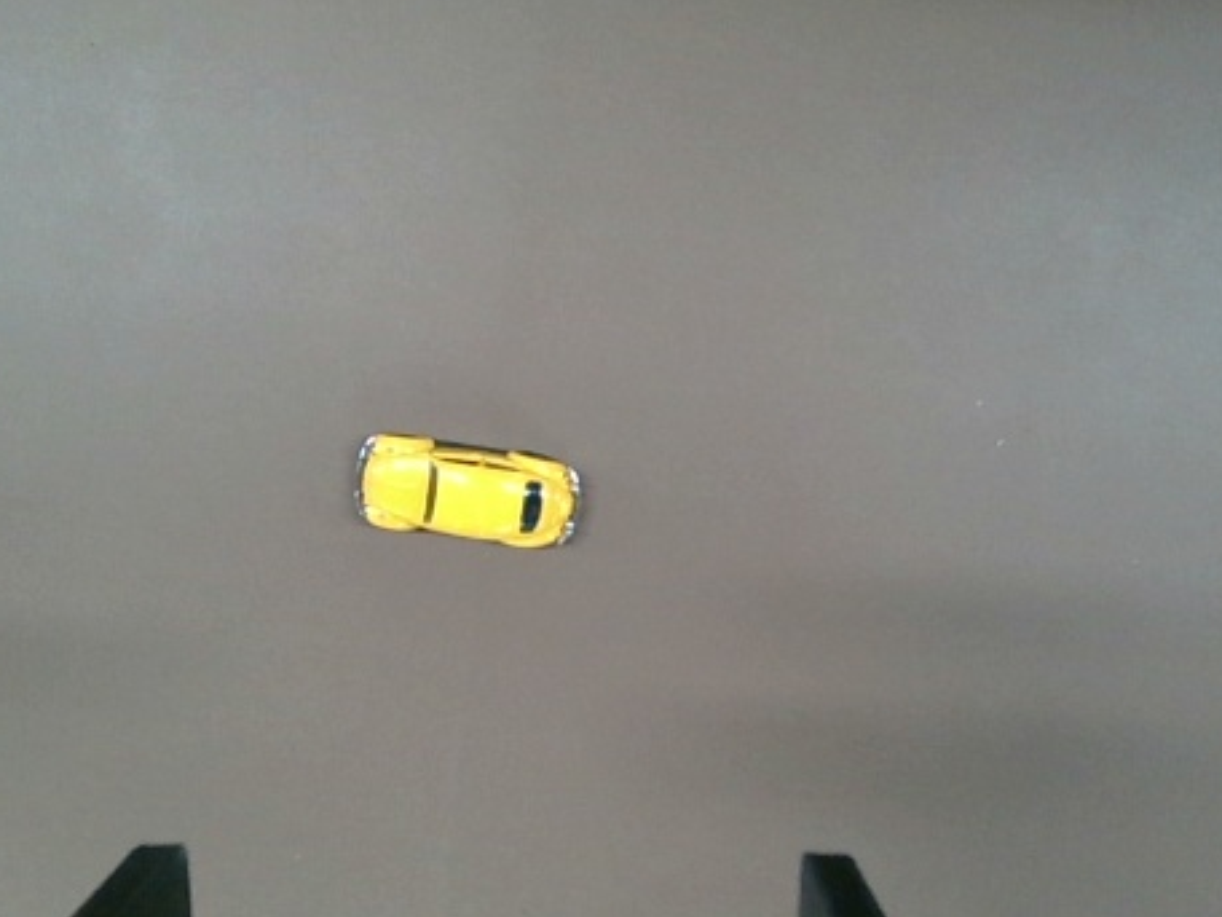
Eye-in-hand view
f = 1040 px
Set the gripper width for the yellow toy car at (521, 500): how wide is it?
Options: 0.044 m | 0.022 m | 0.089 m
0.044 m
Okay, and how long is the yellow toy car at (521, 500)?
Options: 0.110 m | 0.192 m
0.110 m
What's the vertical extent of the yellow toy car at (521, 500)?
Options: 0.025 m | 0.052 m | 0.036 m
0.036 m
